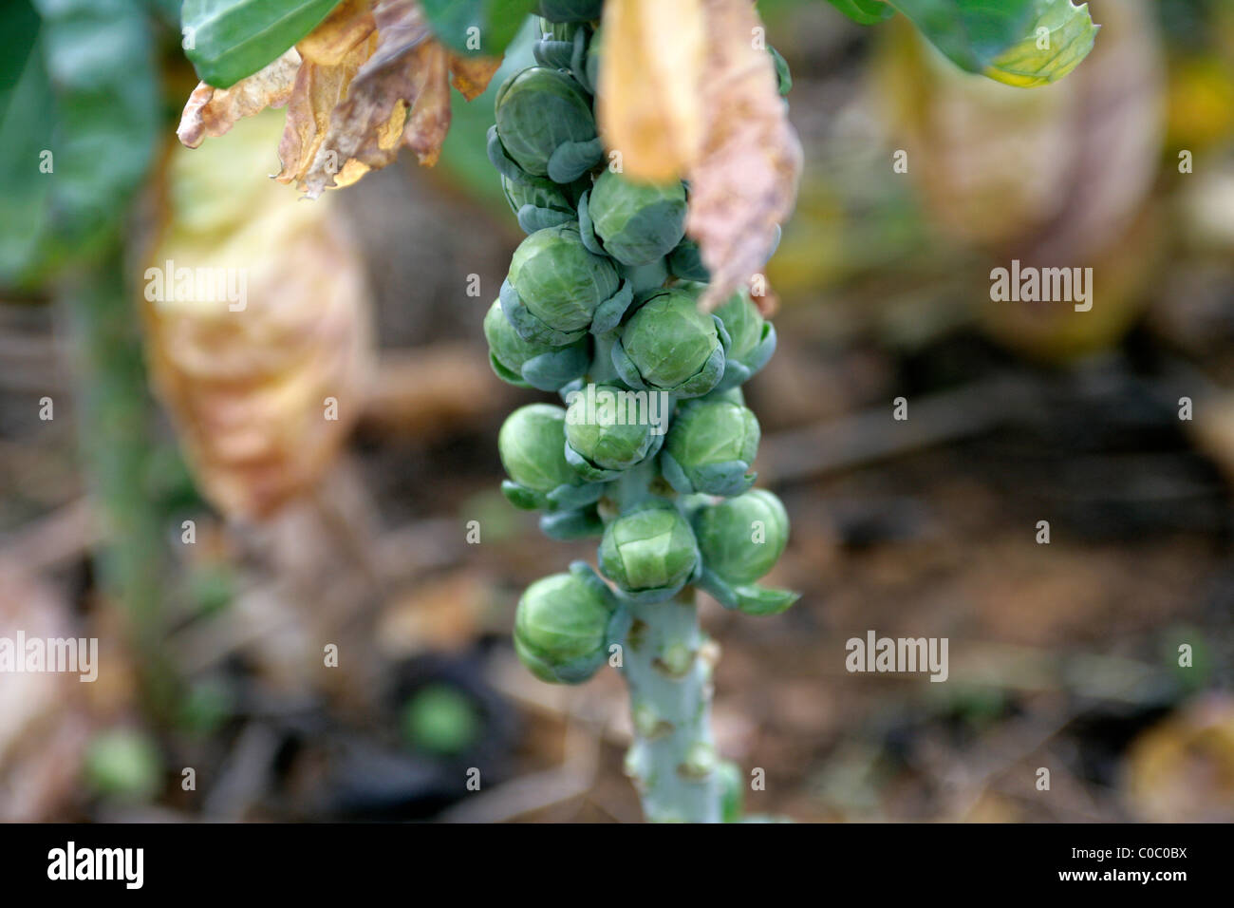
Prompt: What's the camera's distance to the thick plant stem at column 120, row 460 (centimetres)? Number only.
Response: 83.6

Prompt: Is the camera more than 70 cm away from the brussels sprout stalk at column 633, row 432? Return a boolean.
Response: false

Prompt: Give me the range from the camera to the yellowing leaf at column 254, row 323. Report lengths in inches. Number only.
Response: 28.5

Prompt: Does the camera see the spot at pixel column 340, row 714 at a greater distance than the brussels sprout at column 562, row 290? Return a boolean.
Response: true

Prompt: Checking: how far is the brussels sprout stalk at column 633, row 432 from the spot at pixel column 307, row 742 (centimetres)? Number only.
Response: 49.5

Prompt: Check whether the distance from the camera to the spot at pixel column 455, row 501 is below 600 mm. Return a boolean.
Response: false

